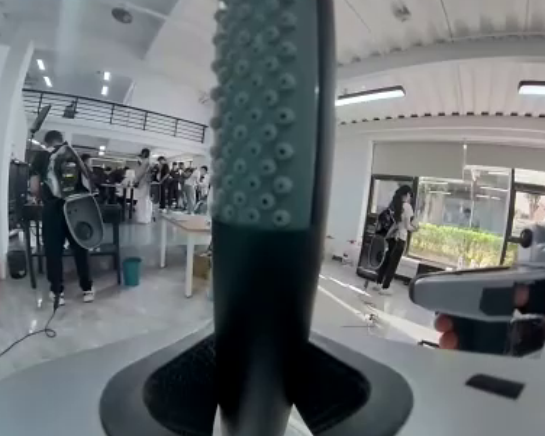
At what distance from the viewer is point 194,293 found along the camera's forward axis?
7.327ft

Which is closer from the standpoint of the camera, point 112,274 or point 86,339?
point 86,339

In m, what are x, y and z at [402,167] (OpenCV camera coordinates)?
(2.582, -0.993, 3.994)

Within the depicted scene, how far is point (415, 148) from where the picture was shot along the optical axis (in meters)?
3.76

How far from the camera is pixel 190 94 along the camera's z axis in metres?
7.10

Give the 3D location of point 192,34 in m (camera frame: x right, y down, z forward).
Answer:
(-0.810, -1.963, 1.799)

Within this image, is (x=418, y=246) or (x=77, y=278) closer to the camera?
(x=77, y=278)

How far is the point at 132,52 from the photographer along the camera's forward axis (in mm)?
1915

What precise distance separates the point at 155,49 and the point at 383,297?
422.9 cm

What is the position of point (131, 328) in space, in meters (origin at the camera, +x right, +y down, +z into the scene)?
(-1.115, 0.897, 1.431)

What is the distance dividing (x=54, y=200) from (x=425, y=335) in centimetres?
364.0

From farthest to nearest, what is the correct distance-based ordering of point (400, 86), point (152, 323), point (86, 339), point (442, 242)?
1. point (442, 242)
2. point (400, 86)
3. point (152, 323)
4. point (86, 339)

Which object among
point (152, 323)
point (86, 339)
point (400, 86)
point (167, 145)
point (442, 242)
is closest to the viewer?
point (86, 339)

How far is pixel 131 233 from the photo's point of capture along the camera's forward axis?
380.7cm

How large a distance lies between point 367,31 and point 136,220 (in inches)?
203.30

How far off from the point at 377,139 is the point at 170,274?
14.605 ft

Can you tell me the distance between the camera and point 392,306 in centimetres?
255.8

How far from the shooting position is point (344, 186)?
4.71m

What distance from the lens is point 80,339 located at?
43.72 inches

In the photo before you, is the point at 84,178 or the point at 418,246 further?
the point at 418,246

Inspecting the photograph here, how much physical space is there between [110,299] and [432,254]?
5.10 m

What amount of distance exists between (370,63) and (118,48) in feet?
9.64

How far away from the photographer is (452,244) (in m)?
3.50
